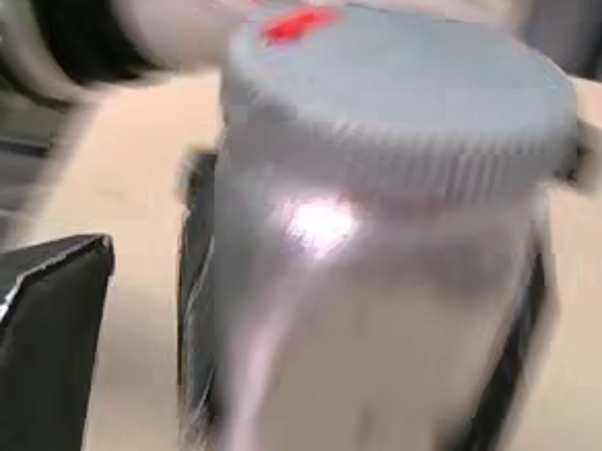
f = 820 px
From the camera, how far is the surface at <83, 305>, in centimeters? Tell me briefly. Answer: About 9.3 centimetres from the camera.
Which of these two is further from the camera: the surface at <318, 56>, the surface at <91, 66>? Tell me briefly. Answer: The surface at <91, 66>, I'd say.
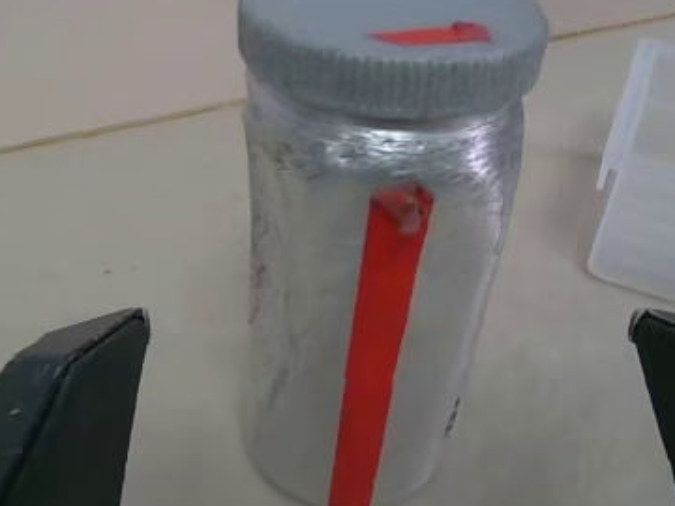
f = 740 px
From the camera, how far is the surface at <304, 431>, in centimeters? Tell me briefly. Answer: About 15.1 centimetres from the camera.
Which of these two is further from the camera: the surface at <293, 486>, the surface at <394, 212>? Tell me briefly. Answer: The surface at <293, 486>, I'd say.
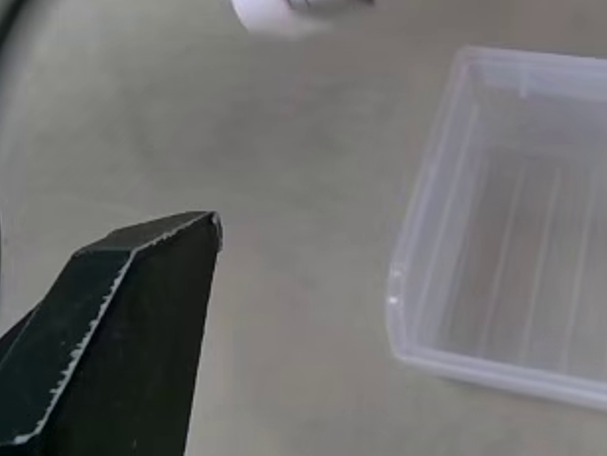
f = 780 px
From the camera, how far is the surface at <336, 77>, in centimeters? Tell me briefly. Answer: About 32.0 centimetres from the camera.
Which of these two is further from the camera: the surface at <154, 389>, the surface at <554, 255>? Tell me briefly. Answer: The surface at <554, 255>, I'd say.
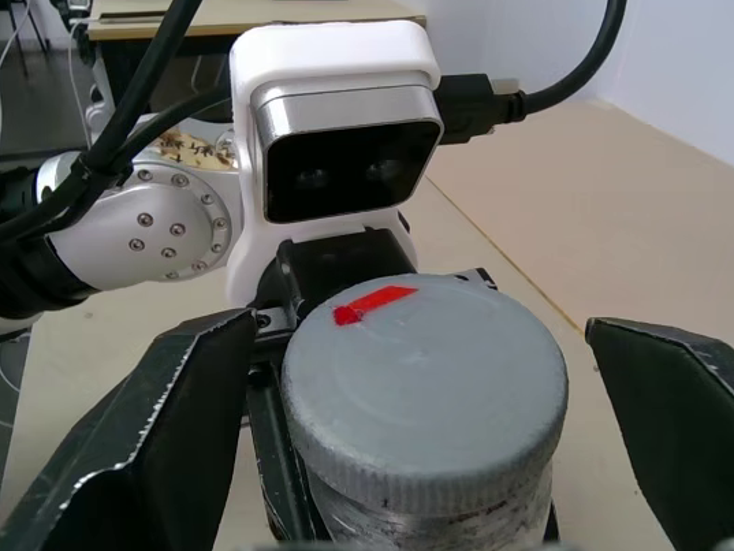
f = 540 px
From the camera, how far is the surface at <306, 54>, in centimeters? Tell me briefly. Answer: About 11.9 centimetres from the camera.
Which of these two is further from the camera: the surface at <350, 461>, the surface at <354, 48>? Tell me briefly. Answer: The surface at <354, 48>, I'd say.
